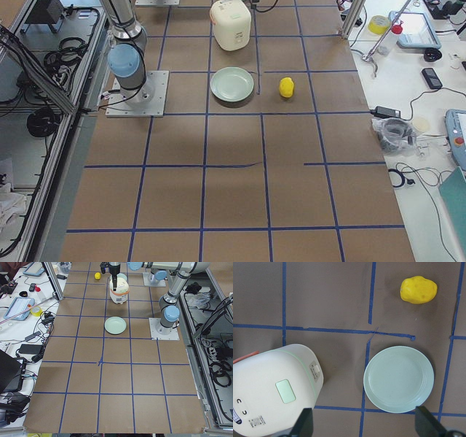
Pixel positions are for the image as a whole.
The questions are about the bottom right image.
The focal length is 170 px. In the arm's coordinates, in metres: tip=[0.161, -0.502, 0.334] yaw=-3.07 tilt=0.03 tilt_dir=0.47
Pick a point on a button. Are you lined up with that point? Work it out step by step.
Button: at (285, 391)
Going straight down, the gripper lands at: (357, 357)
Offset right in the image ≈ -0.140 m
Offset up in the image ≈ -0.036 m
Image right, in the arm's axes = (cos(yaw), sin(yaw)) = (cos(-3.07), sin(-3.07)) = (-0.997, -0.072)
Image up, in the arm's axes = (-sin(yaw), cos(yaw)) = (0.072, -0.997)
Move = offset right × image right + offset up × image up = -0.140 × (-0.997, -0.072) + (-0.036) × (0.072, -0.997) = (0.137, 0.046) m
Target = tip + move = (0.161, -0.502) + (0.137, 0.046) = (0.298, -0.456) m
Length of the move = √(0.137² + 0.046²) = 0.145 m
Lined up (within 0.02 m)? 0.145 ≥ 0.02, so no
